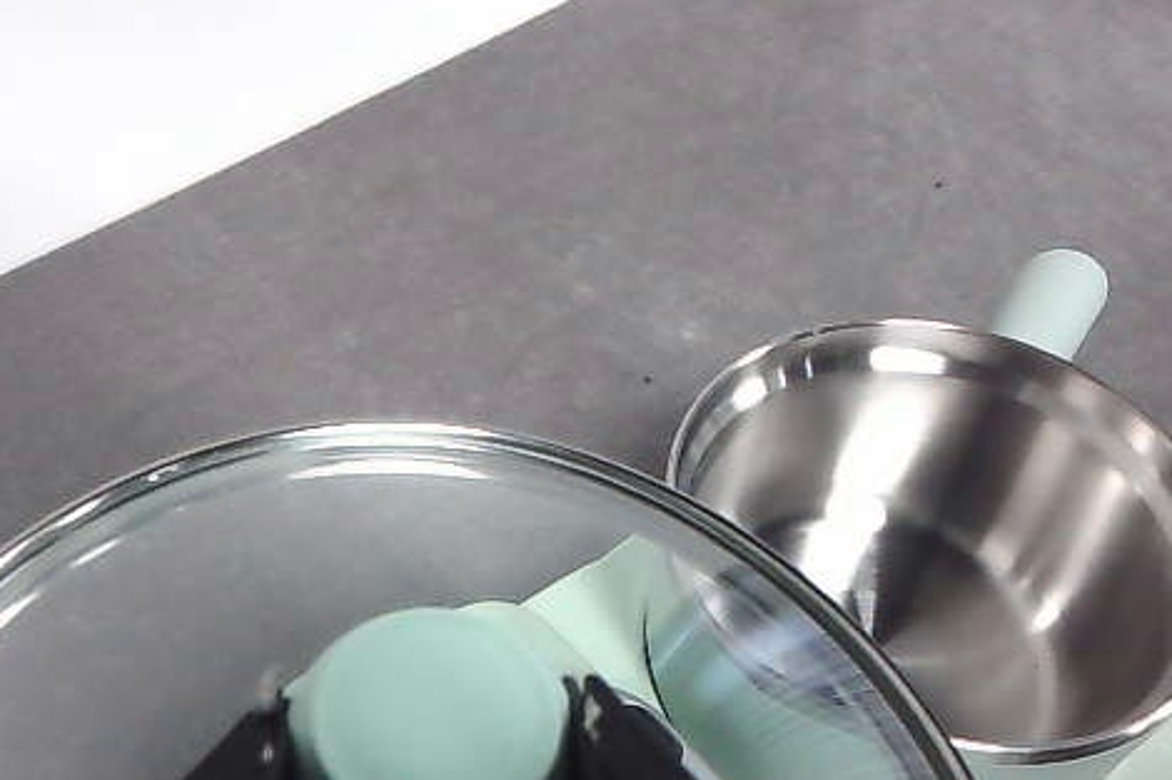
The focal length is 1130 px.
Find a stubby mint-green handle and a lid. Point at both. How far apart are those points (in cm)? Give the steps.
Stubby mint-green handle: at (1043, 302), depth: about 41.9 cm
Lid: at (118, 676), depth: about 16.6 cm
Offset across the image: about 28.5 cm
Depth offset = 41.9 - 16.6 = 25.3 cm
Distance = sqrt(offset across the image^2 + depth offset^2) = sqrt(28.5^2 + 25.3^2) = 38.1 cm
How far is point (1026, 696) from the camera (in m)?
0.372
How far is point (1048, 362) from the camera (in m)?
0.361
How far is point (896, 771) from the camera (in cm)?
16.3
